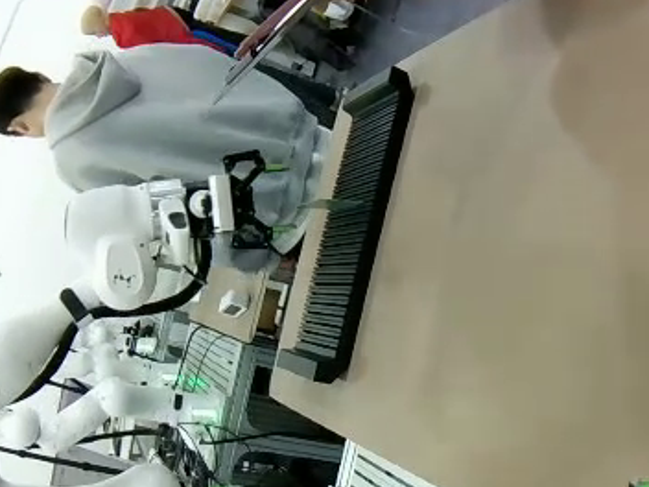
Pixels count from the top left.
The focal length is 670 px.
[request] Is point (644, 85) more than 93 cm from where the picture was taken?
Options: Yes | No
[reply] No
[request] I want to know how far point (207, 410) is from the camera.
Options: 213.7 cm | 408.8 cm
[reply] 213.7 cm
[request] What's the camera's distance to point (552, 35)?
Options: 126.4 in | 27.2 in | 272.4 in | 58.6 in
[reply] 27.2 in
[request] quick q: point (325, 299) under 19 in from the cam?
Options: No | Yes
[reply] No
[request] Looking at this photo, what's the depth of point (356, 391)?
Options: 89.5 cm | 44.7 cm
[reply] 89.5 cm
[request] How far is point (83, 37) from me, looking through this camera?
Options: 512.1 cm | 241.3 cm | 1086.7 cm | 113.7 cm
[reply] 512.1 cm
